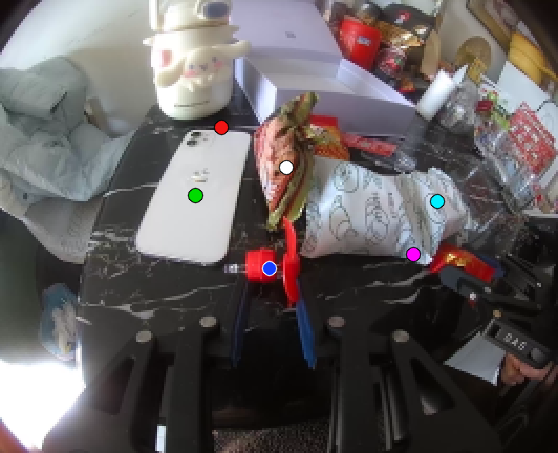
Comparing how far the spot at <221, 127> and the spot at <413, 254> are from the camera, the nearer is the spot at <413, 254>.
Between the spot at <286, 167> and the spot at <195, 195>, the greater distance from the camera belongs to the spot at <195, 195>.
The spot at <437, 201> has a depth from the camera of 0.147 m.
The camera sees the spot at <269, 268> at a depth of 0.113 m.
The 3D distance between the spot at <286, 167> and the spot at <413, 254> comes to 0.118 m.
